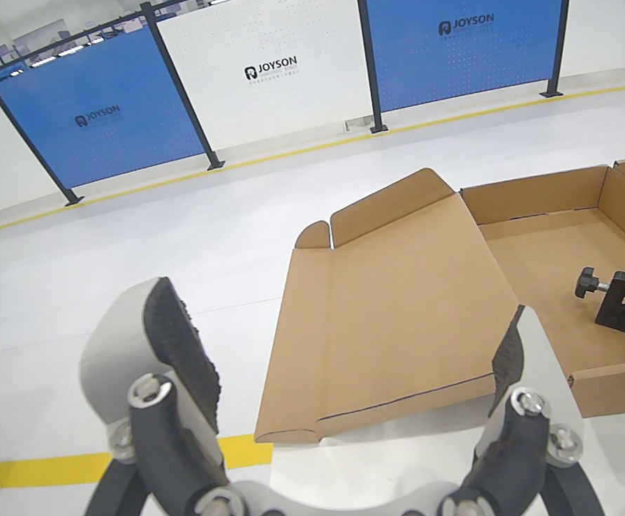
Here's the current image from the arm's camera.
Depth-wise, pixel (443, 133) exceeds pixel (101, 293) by 1.8 feet.
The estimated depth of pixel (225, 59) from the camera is 8.5 feet.
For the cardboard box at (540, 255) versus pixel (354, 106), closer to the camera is the cardboard box at (540, 255).
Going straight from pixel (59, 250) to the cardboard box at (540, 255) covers 9.3 feet.
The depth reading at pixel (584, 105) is 7.3 feet.
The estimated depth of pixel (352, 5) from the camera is 7.6 feet.
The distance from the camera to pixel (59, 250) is 7.9 feet.
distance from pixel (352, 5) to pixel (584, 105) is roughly 5.8 feet
